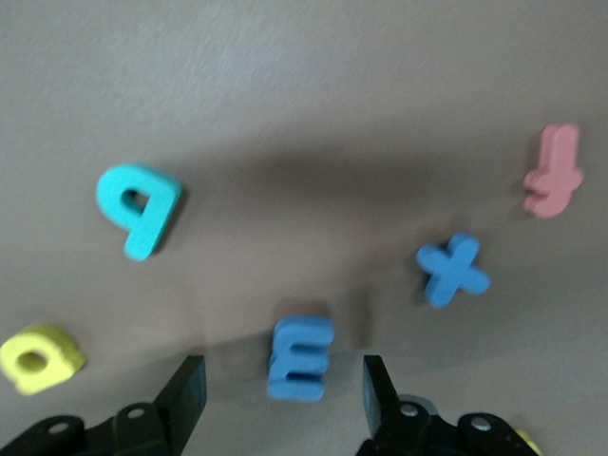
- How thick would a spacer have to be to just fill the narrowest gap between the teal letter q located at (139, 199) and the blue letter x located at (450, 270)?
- 9.3 cm.
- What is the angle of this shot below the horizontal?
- 74 degrees.
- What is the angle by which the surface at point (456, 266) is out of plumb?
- 88 degrees.
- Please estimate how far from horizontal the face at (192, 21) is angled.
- 0 degrees.
